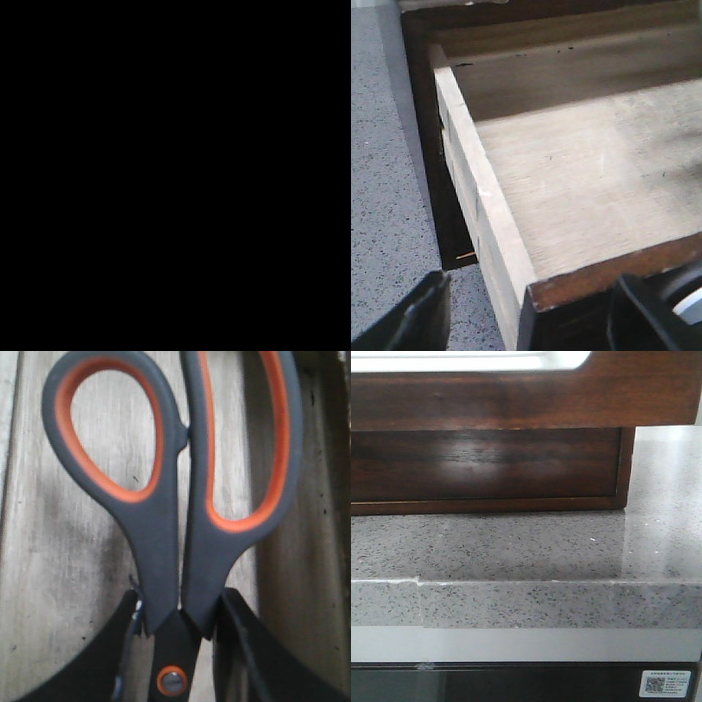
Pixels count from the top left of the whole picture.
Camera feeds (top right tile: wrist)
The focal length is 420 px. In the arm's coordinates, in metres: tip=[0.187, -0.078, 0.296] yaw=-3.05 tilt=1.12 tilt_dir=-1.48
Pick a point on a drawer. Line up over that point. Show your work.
Drawer: at (602, 173)
Spot straight below the gripper: (530, 322)
Offset right in the picture ≈ 0.046 m
Offset up in the picture ≈ 0.126 m
Picture right, in the arm's axes = (cos(yaw), sin(yaw)) = (cos(-3.05), sin(-3.05)) = (-0.996, -0.091)
Picture up, in the arm's axes = (-sin(yaw), cos(yaw)) = (0.091, -0.996)
Move = offset right × picture right + offset up × picture up = 0.046 × (-0.996, -0.091) + 0.126 × (0.091, -0.996) = (-0.034, -0.130) m
Target = tip + move = (0.187, -0.078) + (-0.034, -0.130) = (0.153, -0.208) m
Distance to move = √((-0.034)² + (-0.130)²) = 0.134 m
Lined up already (within 0.02 m)? 0.134 ≥ 0.02, so no
